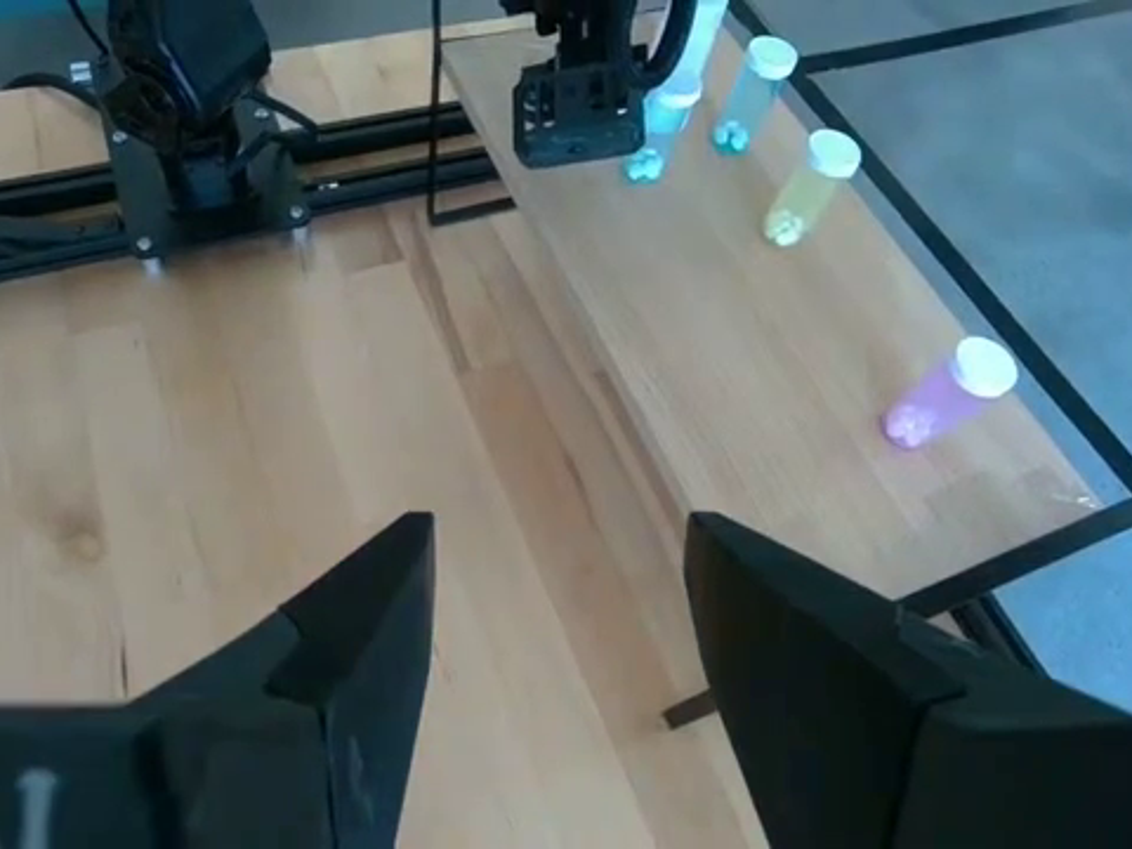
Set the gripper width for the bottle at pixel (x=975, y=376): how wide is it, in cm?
Roughly 2.5 cm.

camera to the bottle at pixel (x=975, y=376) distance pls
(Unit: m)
The bottle at pixel (x=975, y=376) sits about 0.310 m away.

